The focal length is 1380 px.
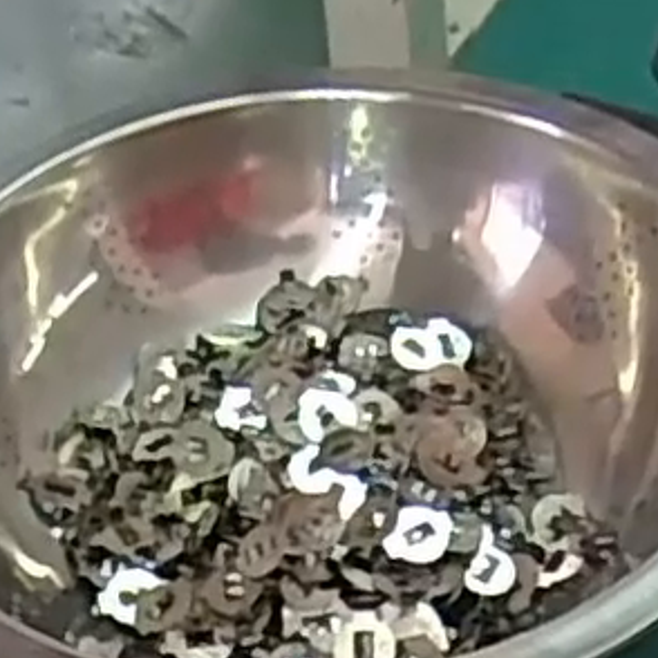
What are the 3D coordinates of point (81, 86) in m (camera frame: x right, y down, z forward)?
(-0.119, -0.117, 0.672)

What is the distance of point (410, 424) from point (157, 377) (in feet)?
0.29

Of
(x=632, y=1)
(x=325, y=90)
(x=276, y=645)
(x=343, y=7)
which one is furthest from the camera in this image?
(x=632, y=1)

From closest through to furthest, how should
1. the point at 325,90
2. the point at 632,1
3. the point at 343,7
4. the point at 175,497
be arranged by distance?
the point at 175,497, the point at 325,90, the point at 343,7, the point at 632,1

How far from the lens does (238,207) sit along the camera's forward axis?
1.480 ft

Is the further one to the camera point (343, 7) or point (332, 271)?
point (343, 7)

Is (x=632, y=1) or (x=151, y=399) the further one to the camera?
(x=632, y=1)

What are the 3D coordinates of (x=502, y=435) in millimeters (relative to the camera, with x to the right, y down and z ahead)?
(54, 33, 432)

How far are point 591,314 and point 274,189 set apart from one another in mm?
113

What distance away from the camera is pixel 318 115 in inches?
18.95

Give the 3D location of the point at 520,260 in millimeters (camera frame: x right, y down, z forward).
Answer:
(59, -21, 425)

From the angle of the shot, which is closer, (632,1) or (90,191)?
(90,191)

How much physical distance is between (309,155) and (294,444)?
11.4cm

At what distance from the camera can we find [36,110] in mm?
656

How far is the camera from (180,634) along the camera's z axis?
38.7 centimetres

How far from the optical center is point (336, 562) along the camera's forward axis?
388 mm

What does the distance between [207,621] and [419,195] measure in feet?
0.51

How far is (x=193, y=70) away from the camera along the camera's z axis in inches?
27.64

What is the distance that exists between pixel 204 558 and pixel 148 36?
369mm

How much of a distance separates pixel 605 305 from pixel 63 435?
183mm

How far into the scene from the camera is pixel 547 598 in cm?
38.9

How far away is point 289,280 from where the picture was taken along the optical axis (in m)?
0.50

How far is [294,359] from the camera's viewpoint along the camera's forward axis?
0.45 metres
